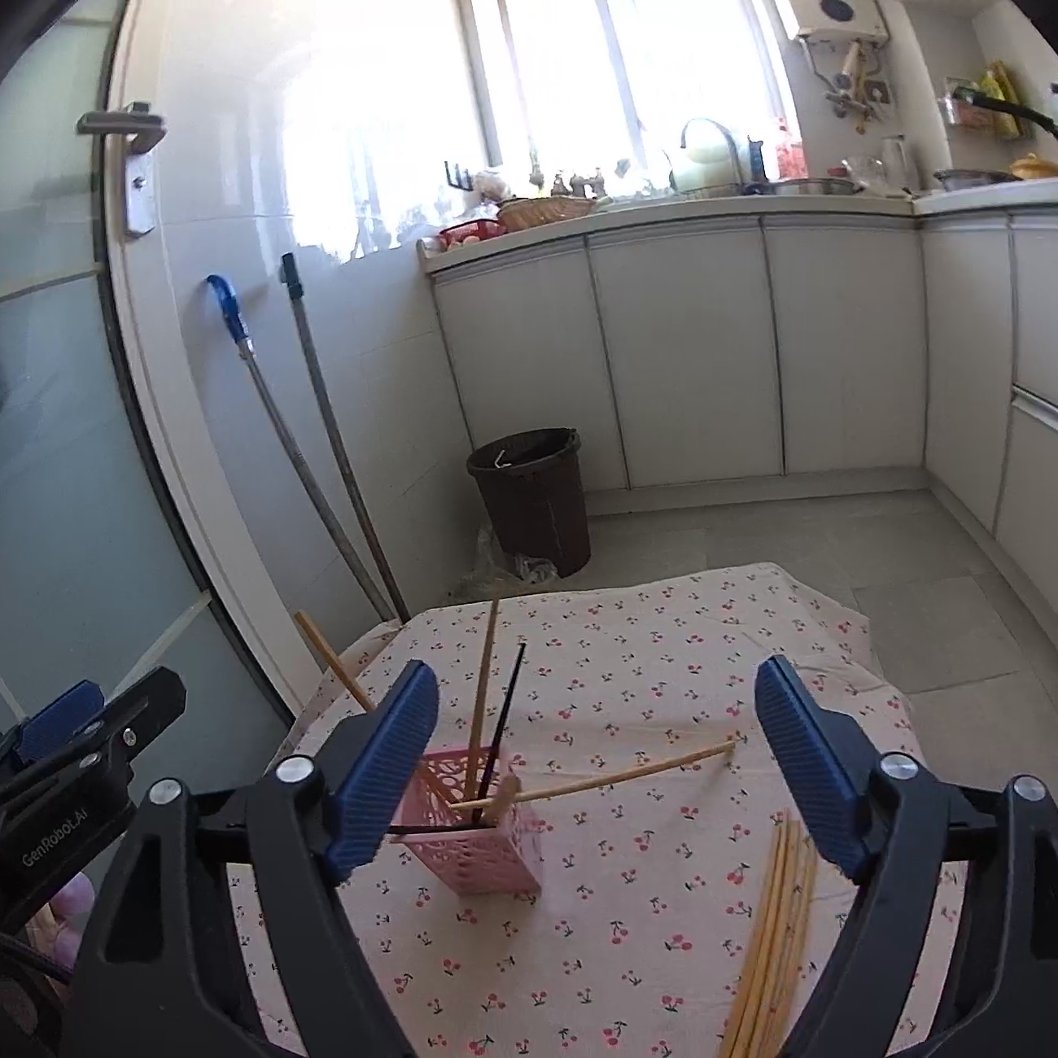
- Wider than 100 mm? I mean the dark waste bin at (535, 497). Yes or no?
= Yes.
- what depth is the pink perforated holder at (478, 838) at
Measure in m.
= 0.251
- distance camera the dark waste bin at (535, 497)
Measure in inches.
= 41.0
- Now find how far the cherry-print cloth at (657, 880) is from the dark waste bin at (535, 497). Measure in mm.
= 835
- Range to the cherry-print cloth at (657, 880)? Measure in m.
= 0.293
